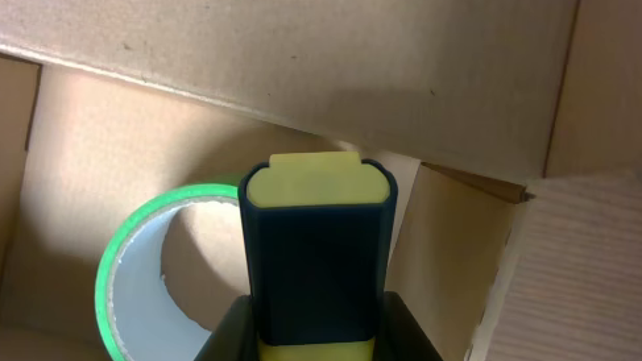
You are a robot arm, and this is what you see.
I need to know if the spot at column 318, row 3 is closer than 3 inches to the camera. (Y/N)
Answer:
N
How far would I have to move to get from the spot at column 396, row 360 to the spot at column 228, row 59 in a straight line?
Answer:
2.8 inches
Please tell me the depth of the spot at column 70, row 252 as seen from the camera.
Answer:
8.0 inches
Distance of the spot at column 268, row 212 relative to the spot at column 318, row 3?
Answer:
2.1 inches
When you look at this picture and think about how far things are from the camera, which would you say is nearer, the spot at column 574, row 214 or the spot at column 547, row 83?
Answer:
The spot at column 547, row 83
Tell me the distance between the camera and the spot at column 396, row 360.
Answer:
2.7 inches
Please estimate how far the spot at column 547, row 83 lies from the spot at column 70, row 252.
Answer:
8.3 inches
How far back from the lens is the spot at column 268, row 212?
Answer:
2.7 inches
